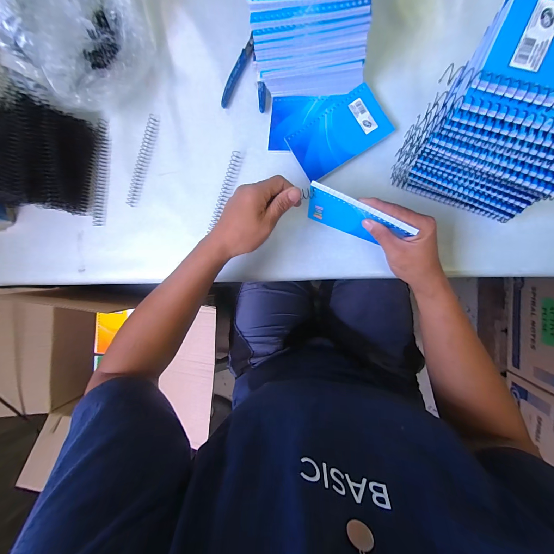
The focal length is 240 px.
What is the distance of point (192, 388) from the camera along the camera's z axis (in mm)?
513

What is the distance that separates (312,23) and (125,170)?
13.51 inches

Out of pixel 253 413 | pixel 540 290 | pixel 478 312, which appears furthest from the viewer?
pixel 478 312

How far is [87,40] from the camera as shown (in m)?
0.39

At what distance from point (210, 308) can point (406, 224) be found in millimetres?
385

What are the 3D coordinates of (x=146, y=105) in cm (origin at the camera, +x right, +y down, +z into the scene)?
(-21.9, -28.8, 40.9)

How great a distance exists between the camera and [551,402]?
2.266 ft

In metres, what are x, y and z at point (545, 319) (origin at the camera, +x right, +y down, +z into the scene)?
(0.783, 0.125, 0.711)

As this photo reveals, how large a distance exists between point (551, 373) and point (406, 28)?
93.7 cm

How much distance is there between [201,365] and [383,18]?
2.167 feet

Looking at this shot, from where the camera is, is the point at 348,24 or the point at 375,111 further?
the point at 375,111

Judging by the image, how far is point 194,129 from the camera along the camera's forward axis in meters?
0.40

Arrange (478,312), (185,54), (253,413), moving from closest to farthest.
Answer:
1. (253,413)
2. (185,54)
3. (478,312)

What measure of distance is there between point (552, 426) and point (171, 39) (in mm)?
1279

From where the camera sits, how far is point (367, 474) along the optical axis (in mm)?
201

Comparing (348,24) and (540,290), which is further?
(540,290)

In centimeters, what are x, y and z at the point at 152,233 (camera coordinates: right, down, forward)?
(-21.2, -7.3, 41.3)

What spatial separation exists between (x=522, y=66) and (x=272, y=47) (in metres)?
0.25

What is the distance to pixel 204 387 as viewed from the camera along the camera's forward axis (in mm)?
505

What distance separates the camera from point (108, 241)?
42.8cm

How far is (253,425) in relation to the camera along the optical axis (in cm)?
24.8

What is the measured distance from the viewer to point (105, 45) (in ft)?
1.28

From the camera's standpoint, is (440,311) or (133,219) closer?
(440,311)
